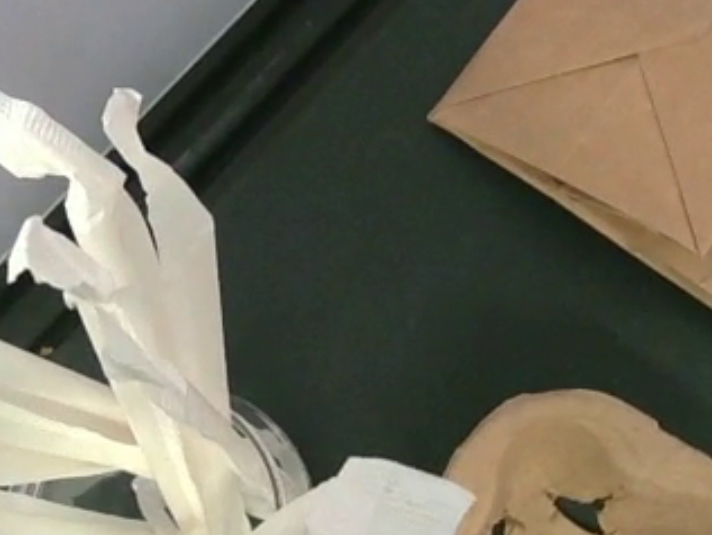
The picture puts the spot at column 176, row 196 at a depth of 14.6 cm.
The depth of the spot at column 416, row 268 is 34.0 cm.
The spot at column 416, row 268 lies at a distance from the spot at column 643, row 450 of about 10.9 cm.
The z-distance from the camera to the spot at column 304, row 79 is 37.3 cm.
